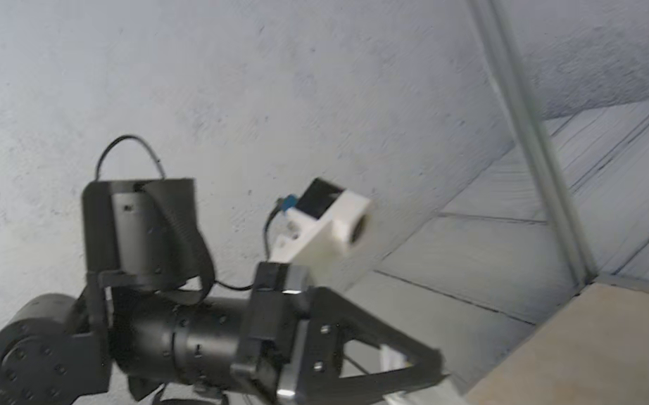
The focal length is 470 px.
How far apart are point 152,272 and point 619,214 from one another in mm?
679

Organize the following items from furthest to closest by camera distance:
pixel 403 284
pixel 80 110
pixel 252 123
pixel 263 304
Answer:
pixel 403 284, pixel 252 123, pixel 80 110, pixel 263 304

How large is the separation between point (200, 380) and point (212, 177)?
0.368m

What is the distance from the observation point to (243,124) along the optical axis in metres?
0.616

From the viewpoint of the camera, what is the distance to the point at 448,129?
2.407 ft

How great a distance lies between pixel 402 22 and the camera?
0.696 metres

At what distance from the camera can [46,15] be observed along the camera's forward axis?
0.524 meters

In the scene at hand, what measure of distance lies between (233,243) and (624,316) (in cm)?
54.4

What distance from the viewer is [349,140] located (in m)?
0.675

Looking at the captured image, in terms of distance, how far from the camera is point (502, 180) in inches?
30.15

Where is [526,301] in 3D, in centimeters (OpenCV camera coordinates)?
(32.4, 15.7, 78.6)

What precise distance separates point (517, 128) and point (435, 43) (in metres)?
0.168

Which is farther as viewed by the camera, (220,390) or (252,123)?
(252,123)

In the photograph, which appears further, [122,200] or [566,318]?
[566,318]

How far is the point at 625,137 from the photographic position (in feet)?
2.190

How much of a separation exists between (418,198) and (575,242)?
0.878 feet

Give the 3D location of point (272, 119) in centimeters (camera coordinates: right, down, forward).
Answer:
(-7.0, -9.1, 63.2)

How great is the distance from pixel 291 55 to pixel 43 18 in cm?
27.9

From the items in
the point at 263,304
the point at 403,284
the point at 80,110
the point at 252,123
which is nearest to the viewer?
the point at 263,304

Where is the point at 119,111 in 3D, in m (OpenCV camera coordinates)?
(-0.239, -0.093, 0.556)

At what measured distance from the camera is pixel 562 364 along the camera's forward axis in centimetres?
65.3

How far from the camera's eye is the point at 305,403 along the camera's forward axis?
23.4cm

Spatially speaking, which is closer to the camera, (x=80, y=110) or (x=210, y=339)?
(x=210, y=339)
